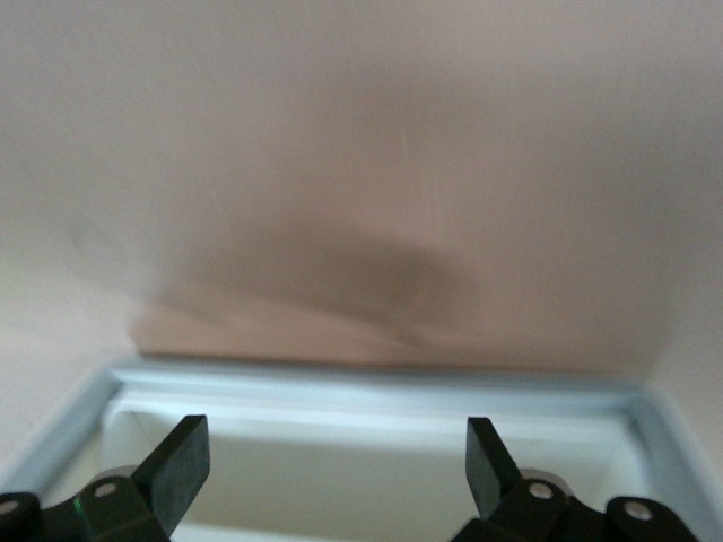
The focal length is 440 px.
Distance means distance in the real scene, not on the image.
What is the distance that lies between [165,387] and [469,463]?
0.532 ft

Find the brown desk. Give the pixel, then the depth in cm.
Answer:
(362, 169), 16.3 cm

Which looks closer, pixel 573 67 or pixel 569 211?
pixel 573 67

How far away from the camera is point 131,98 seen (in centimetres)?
16.1

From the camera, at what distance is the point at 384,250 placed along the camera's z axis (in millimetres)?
181

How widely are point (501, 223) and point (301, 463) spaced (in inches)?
6.75

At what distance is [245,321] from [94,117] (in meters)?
0.108

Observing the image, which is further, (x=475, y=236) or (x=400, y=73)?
(x=475, y=236)

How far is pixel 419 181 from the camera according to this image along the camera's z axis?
161mm

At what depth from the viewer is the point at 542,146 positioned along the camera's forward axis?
0.147 m

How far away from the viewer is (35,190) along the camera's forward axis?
19.3 centimetres

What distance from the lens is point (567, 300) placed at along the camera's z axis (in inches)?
7.13

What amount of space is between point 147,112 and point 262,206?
0.054 m

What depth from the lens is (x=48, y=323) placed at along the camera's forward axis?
0.246m

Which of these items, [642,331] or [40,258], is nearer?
[642,331]

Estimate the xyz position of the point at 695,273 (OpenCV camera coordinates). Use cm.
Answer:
(12.5, -0.1, 16.4)

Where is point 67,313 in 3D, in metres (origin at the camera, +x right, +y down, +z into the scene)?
(-0.163, 0.021, 0.238)

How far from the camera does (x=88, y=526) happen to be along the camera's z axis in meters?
0.093
